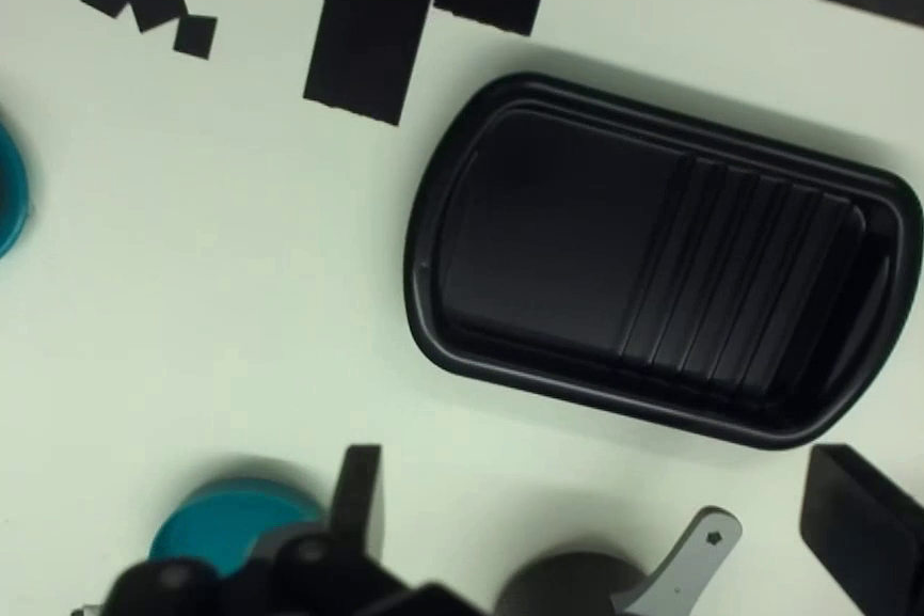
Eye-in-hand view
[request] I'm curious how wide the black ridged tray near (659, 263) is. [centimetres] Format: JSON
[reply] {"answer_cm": 15.3}
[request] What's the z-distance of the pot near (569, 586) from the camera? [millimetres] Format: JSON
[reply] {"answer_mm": 437}
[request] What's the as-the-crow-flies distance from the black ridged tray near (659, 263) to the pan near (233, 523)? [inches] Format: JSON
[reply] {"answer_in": 11.3}
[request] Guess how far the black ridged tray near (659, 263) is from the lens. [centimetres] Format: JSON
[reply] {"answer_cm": 41.5}
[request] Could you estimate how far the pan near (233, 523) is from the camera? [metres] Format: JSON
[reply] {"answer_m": 0.466}
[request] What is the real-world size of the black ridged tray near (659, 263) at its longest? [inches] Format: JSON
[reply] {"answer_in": 10.1}
